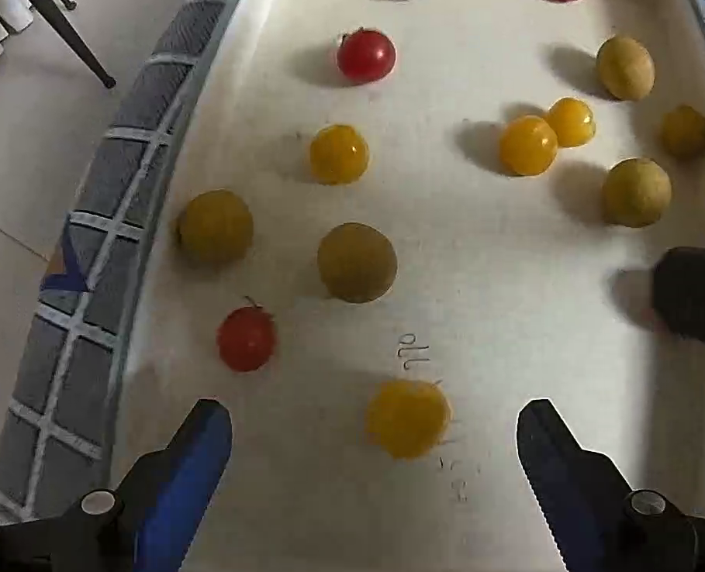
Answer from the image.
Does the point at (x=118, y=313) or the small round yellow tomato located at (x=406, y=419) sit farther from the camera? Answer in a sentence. Between the point at (x=118, y=313) and the small round yellow tomato located at (x=406, y=419), the more distant from the lens is the point at (x=118, y=313).
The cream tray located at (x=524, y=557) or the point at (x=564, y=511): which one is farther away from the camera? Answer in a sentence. From the camera's viewpoint, the farther of the cream tray located at (x=524, y=557) and the point at (x=564, y=511) is the cream tray located at (x=524, y=557).
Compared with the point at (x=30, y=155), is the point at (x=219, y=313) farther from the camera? No.
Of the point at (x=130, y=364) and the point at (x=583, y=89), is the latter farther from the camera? Yes.
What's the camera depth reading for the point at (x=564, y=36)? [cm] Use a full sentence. The distance from the camera to the point at (x=564, y=36) comes out to 18.6 cm.
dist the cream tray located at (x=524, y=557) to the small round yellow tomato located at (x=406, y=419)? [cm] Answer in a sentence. distance from the cream tray located at (x=524, y=557) to the small round yellow tomato located at (x=406, y=419) is roughly 6.8 cm
